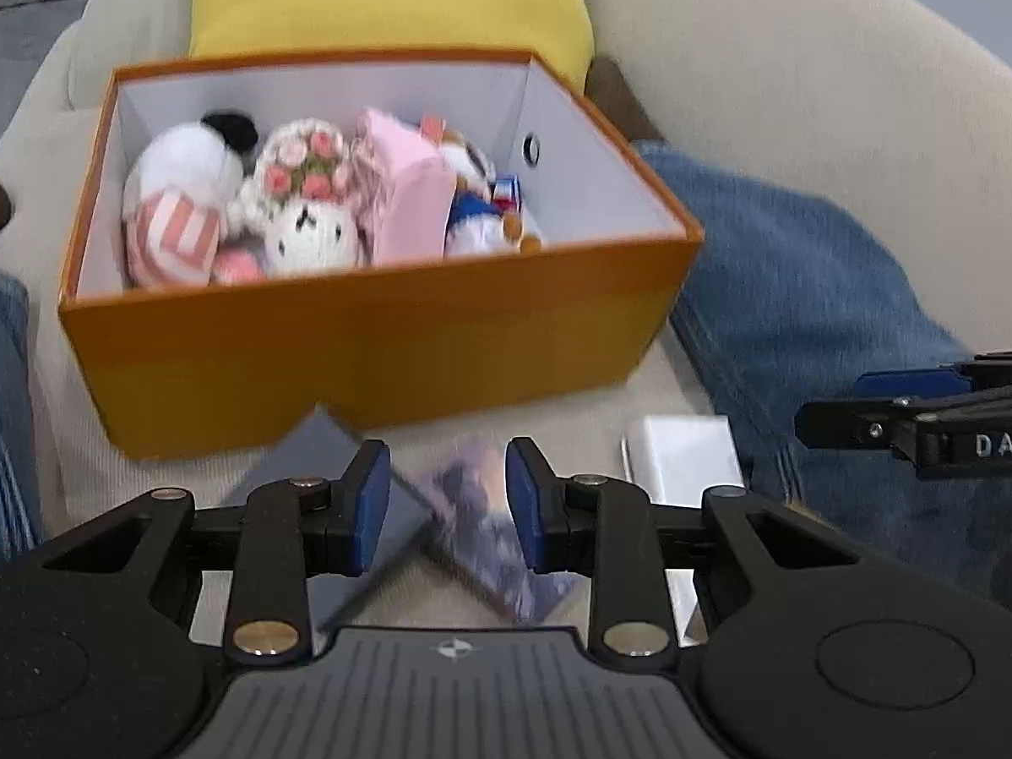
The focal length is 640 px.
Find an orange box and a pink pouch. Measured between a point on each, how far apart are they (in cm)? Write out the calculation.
Orange box: at (221, 367), depth ≈ 24.8 cm
Pink pouch: at (409, 183), depth ≈ 32.3 cm
Difference across the image ≈ 11.4 cm
Depth difference = 32.3 - 24.8 = 7.5 cm
Straight-line distance = √(difference across the image² + depth difference²) = √(11.4² + 7.5²) = 13.6 cm
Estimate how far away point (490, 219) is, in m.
0.363
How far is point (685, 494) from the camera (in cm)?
29.0
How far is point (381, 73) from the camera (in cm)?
39.7
